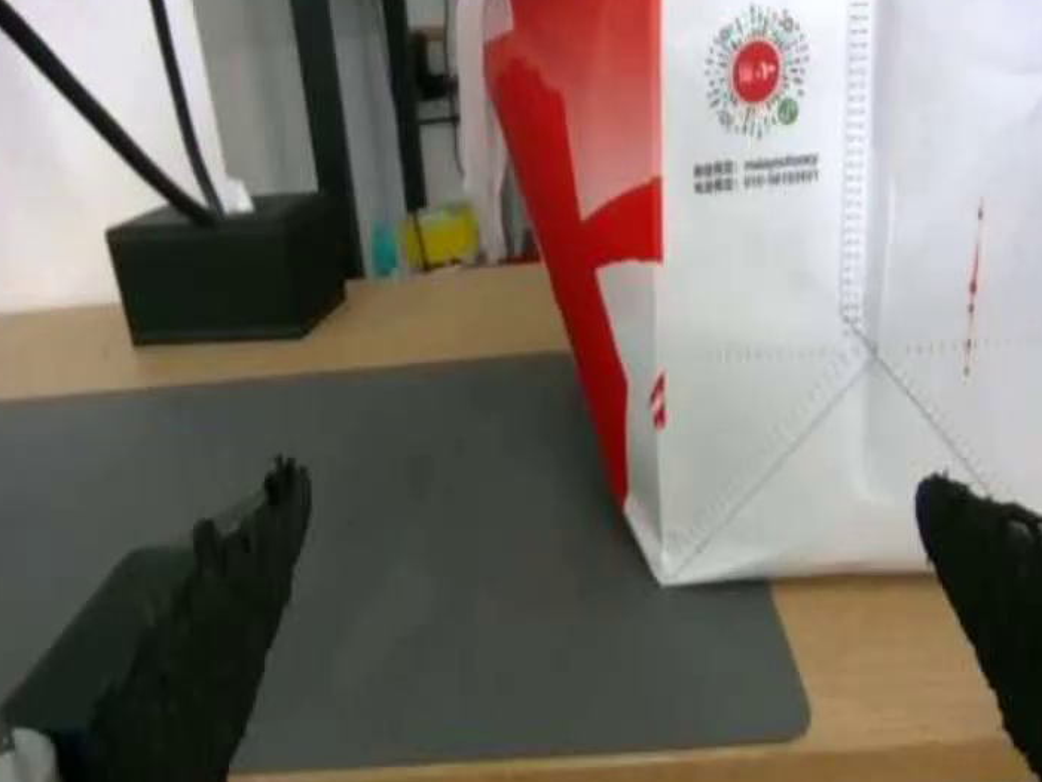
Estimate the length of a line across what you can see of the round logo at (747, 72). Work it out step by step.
True size: about 4.4 cm
Edges: (706, 72), (806, 72)
Size in pixels = 806 - 706 = 100 px
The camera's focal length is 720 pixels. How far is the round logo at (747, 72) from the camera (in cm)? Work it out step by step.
Distance from the camera = focal length * true size / size in pixels = 720 * 4.4 / 100 = 31.7 cm
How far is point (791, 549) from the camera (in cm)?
38.8
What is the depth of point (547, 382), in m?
0.63
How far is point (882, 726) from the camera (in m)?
0.34
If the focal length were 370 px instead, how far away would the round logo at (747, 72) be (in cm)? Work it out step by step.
Distance from the camera = focal length * true size / size in pixels = 370 * 4.4 / 100 = 16.3 cm
